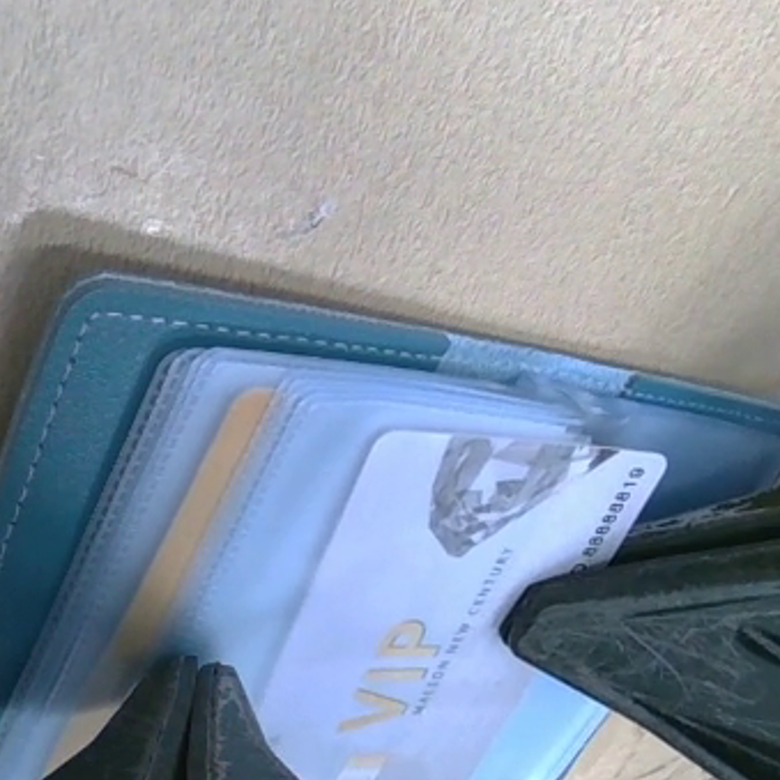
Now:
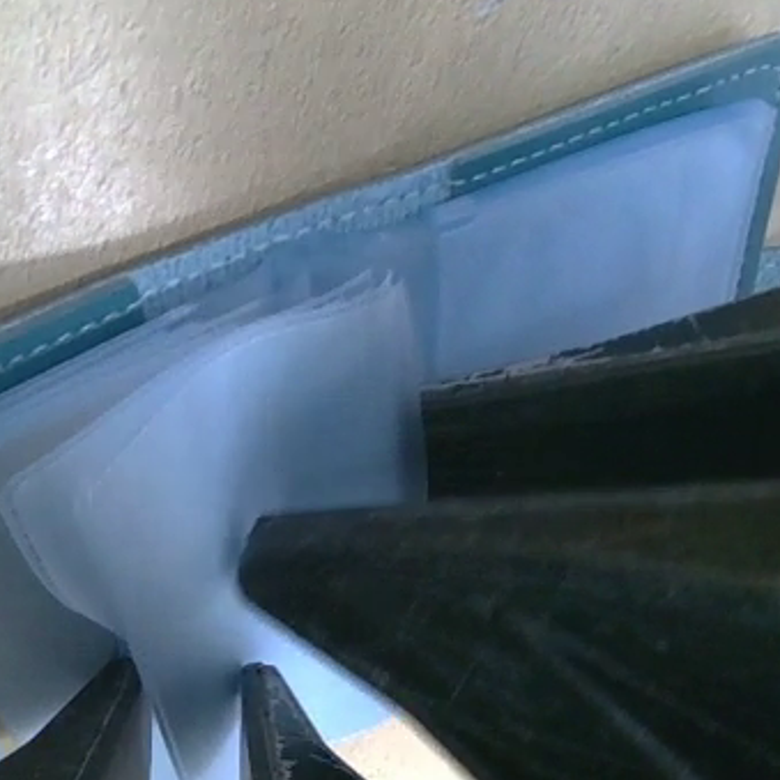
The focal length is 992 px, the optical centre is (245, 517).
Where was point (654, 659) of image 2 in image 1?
moved
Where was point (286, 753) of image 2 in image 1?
on the gripper
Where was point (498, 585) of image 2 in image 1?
moved
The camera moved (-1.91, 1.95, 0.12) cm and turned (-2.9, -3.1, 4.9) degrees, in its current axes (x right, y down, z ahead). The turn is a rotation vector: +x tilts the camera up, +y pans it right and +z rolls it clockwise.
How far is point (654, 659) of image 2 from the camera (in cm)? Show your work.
Same point in image 1: it moved, so can't triangulate
Depth ≈ 9.8 cm
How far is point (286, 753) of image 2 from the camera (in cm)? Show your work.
Same point in image 1: it moves with the camera, so can't triangulate
Depth ≈ 10.2 cm
